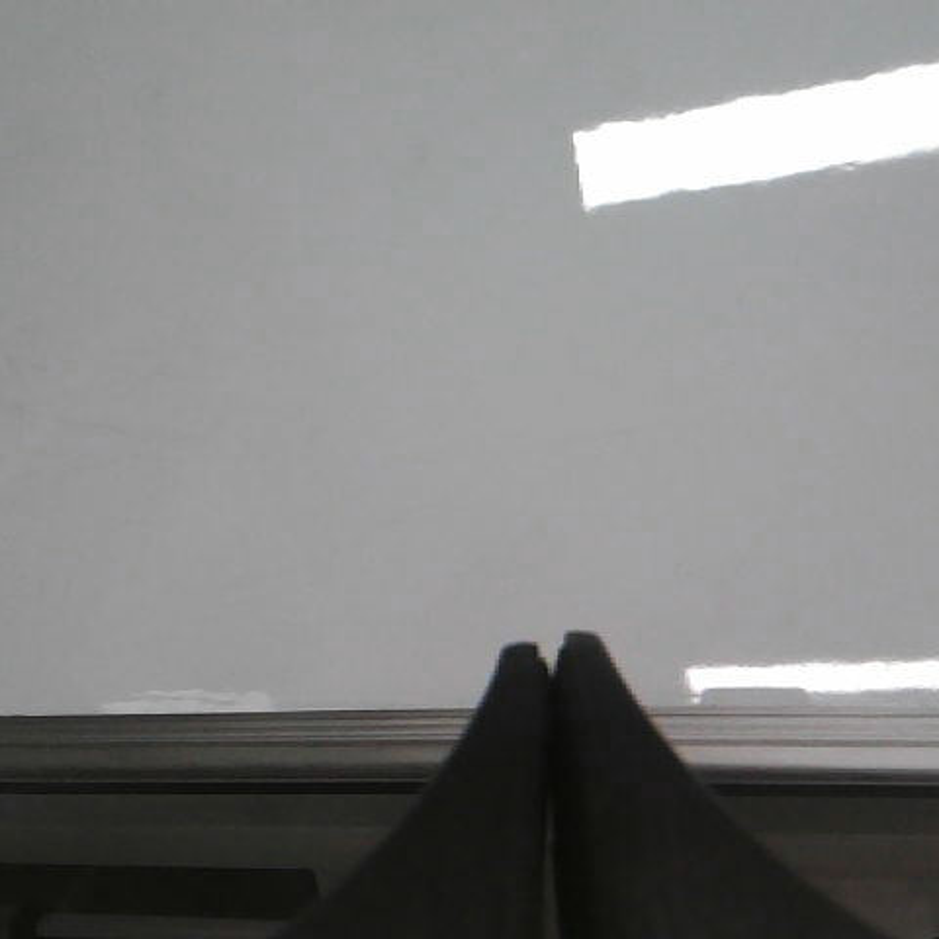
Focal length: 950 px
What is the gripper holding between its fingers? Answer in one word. nothing
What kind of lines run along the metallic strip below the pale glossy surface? straight horizontal grooves
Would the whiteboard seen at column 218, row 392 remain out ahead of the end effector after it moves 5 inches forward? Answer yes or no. yes
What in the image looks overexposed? the bright light reflections
